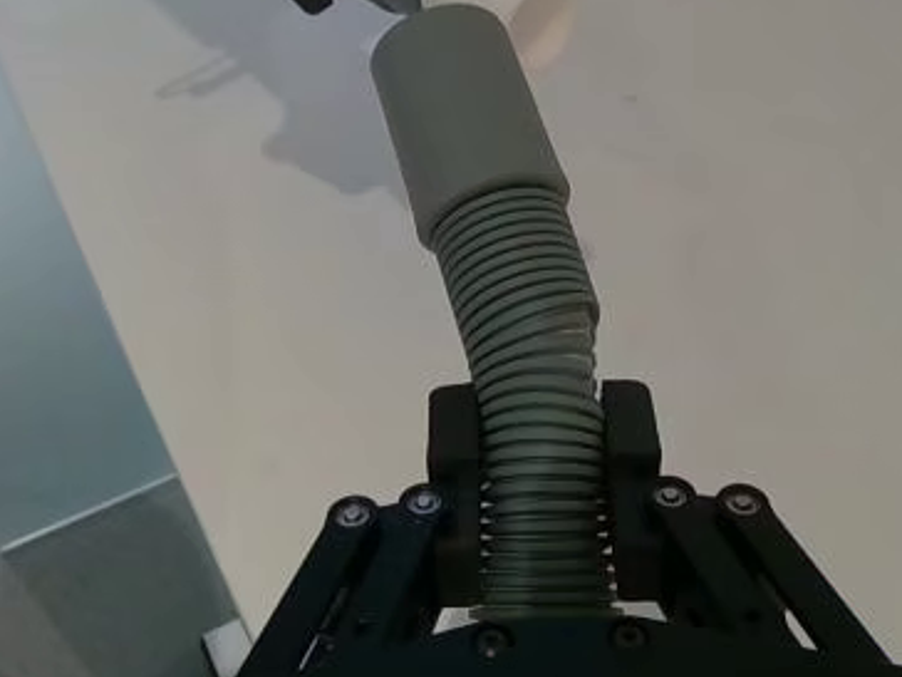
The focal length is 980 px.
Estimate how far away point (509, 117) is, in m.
0.184
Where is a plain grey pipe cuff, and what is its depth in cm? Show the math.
Position in the image: (467, 130)
Endpoints: (392, 139), (531, 93)
Size in pixels = sqrt((531 - 392)^2 + (139 - 93)^2) = 146 px
Physical size: about 2.8 cm
Depth = focal length * physical size / size in pixels = 980 * 2.8 / 146 = 18.8 cm
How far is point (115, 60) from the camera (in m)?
0.510
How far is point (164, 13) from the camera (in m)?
0.547
